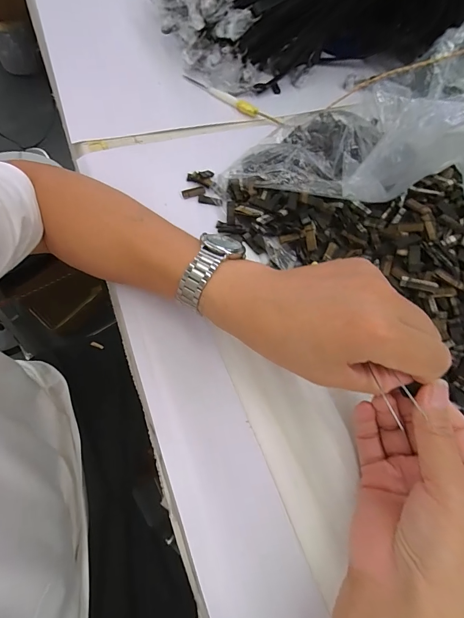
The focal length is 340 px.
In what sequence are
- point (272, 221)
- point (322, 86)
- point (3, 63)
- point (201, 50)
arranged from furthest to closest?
point (3, 63)
point (322, 86)
point (201, 50)
point (272, 221)

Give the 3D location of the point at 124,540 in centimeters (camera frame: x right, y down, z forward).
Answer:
(-17.4, 36.5, 52.3)

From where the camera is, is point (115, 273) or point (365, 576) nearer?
point (365, 576)

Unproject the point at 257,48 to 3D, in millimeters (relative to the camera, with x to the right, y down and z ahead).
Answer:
(33, -379, 481)

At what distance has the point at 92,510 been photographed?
53.5 centimetres

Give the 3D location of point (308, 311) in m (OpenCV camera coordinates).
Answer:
(0.045, 0.001, 0.216)

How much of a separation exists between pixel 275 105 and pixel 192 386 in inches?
18.00

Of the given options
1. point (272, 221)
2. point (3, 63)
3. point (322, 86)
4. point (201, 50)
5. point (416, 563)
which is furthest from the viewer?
point (3, 63)

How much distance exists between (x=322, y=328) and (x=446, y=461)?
10.8cm

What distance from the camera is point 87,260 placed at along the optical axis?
0.295 metres

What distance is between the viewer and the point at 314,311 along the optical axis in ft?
0.703

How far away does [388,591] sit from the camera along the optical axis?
204 millimetres

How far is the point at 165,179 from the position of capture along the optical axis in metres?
0.466

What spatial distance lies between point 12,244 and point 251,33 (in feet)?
1.435

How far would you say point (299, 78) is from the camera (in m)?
0.524

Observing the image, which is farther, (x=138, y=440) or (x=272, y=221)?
(x=138, y=440)

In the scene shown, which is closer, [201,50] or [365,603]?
[365,603]

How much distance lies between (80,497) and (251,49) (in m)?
0.643

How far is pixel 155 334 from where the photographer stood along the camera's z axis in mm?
314

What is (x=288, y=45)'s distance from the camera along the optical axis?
0.494 metres

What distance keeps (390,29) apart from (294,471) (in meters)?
0.632

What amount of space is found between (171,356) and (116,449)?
1.195 ft

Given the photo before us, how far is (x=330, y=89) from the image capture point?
0.544 meters
